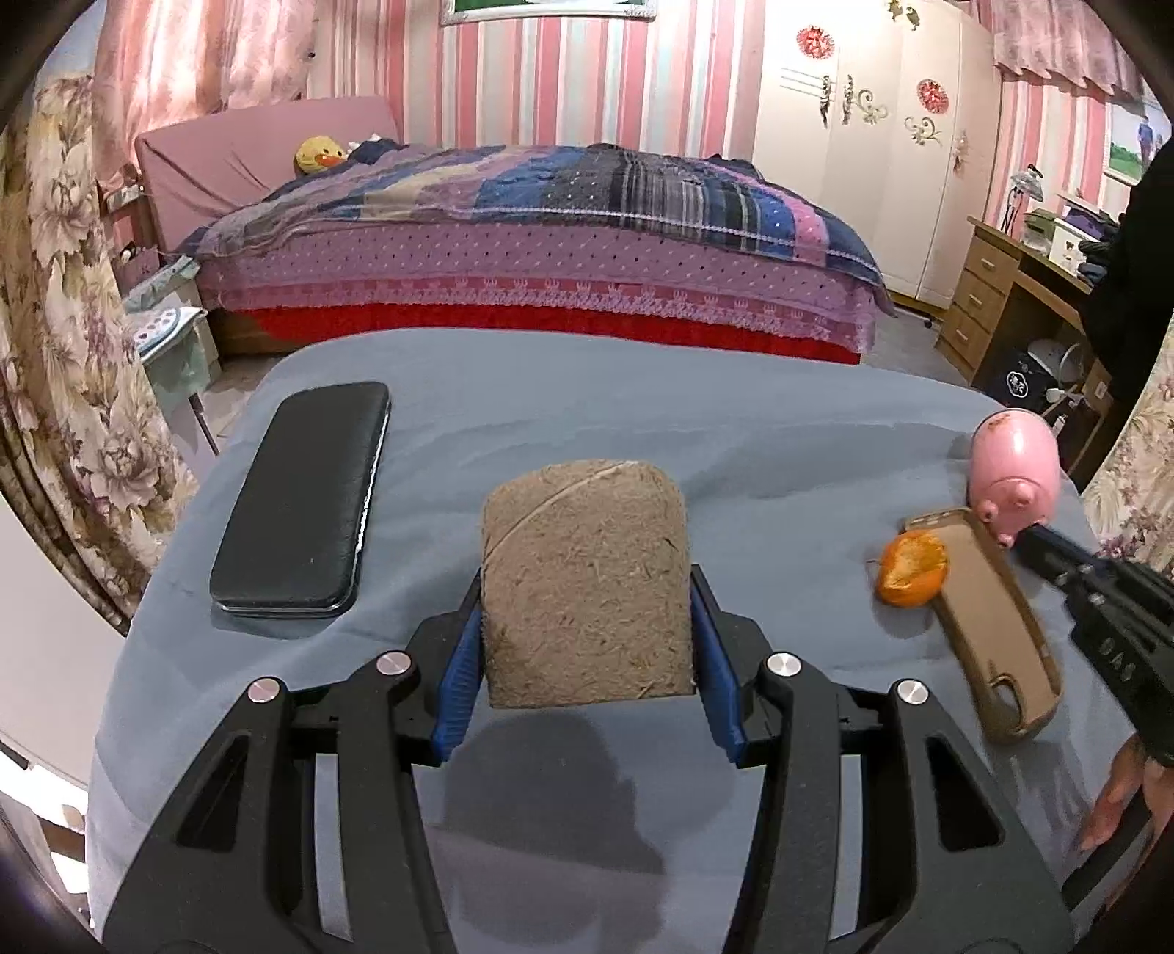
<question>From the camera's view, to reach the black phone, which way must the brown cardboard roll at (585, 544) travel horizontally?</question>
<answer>Left</answer>
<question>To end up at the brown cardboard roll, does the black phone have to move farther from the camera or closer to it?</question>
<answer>Closer</answer>
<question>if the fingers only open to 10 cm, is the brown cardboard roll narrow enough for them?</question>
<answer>Yes</answer>
